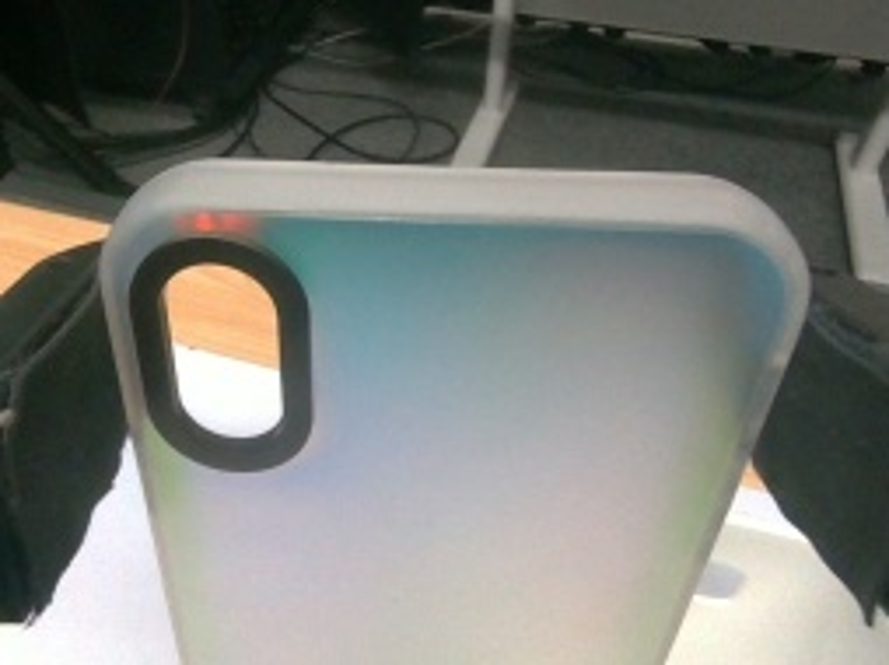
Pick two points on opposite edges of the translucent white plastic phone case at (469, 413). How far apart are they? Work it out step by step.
True size ≈ 6.4 cm
Edges: (127, 413), (764, 413)
Apparent size = 764 - 127 = 637 px
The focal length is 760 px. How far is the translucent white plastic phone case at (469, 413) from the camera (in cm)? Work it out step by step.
Depth = focal length · true size / apparent size = 760 · 6.4 / 637 = 7.6 cm
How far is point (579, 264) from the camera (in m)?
0.07
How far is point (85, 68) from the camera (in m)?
1.69
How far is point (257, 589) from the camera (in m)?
0.09
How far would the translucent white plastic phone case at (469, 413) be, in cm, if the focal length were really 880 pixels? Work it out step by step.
Depth = focal length · true size / apparent size = 880 · 6.4 / 637 = 8.8 cm
